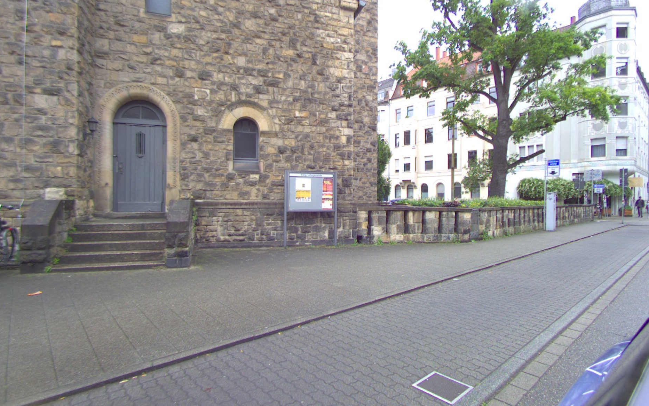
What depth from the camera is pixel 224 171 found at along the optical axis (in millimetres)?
8949

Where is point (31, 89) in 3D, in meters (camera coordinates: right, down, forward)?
(-5.81, -2.16, 6.75)

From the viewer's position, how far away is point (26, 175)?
22.2ft

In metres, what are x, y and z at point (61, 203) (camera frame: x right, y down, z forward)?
(-4.87, 0.00, 6.34)

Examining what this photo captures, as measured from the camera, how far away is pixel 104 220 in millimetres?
7911

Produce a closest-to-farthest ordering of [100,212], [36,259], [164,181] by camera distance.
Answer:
[36,259] → [100,212] → [164,181]

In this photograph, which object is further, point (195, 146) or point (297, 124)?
point (297, 124)

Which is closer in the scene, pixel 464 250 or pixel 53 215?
pixel 53 215

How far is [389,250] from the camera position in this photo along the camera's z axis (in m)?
9.01

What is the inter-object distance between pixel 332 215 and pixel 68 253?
6062mm

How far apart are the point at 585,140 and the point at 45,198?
41.5 m

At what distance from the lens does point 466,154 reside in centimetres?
4244

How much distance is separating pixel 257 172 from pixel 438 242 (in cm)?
589

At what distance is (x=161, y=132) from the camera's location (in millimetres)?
8745

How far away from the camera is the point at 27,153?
6742 mm

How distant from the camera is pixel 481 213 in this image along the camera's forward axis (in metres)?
12.1

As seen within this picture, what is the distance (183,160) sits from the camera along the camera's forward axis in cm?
864

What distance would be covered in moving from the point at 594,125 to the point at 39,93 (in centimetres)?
4139

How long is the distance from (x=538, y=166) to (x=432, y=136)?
16501mm

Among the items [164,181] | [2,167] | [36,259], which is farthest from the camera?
[164,181]

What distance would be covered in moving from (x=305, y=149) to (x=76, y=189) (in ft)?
17.6

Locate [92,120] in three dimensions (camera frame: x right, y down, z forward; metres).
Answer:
(-5.02, -1.71, 7.37)

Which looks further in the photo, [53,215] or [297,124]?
[297,124]
